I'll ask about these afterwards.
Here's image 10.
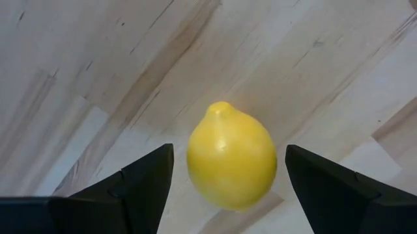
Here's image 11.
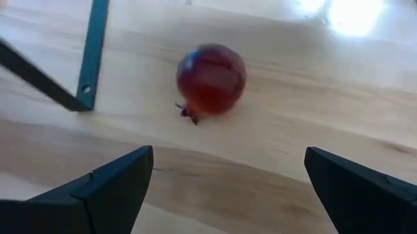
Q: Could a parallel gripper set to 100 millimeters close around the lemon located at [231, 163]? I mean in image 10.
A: yes
